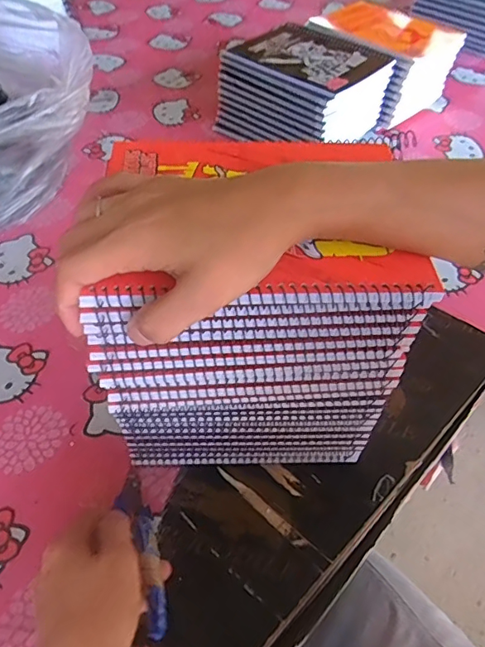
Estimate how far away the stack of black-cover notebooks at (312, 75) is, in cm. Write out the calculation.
Edges: (218, 69), (407, 74)
True size ≈ 28.1 cm
Apparent size = √((407 - 218)² + (74 - 69)²) = 189 px
Focal length ≈ 500 px
Distance from the camera = focal length × true size / apparent size = 500 × 28.1 / 189 = 74.3 cm
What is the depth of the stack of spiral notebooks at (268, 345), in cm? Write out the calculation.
Edges: (81, 298), (441, 298)
True size ≈ 28.1 cm
Apparent size = 441 - 81 = 360 px
Distance from the camera = focal length × true size / apparent size = 500 × 28.1 / 360 = 39.0 cm
